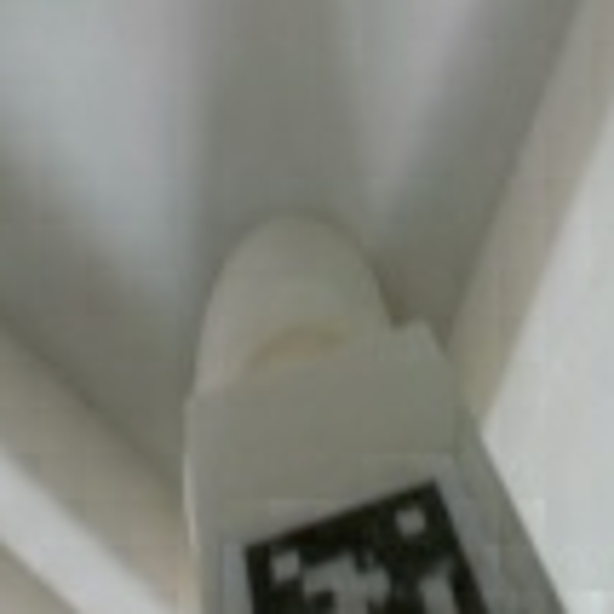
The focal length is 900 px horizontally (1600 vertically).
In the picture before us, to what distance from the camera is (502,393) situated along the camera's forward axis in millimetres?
124

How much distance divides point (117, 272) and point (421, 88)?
0.166ft

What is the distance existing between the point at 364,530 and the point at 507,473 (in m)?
0.043

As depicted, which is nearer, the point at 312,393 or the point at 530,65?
the point at 312,393

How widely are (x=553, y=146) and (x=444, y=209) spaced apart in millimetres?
20

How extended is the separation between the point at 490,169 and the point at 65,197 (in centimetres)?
6.7

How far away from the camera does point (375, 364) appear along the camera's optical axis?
10.7 cm

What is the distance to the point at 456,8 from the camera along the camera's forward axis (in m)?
0.142

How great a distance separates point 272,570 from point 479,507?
21 mm

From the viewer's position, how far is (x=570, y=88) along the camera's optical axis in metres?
0.134

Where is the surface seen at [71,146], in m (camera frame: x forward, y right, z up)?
(0.141, -0.036, 0.014)

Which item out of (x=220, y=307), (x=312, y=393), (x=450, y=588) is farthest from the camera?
(x=220, y=307)

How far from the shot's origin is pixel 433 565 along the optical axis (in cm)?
8.4

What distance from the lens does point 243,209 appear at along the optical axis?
14.4cm

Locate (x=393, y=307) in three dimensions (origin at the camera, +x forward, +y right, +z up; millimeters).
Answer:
(148, 14, 0)

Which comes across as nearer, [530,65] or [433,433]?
[433,433]

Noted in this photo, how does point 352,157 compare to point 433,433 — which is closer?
point 433,433

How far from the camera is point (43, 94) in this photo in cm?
14.0

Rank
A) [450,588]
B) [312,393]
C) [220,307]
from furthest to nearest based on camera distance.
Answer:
[220,307] > [312,393] > [450,588]

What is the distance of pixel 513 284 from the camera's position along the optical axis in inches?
5.16

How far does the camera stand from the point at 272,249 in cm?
13.6

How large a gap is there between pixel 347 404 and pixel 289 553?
17 mm

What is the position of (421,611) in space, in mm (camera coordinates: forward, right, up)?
(81, 10, -15)
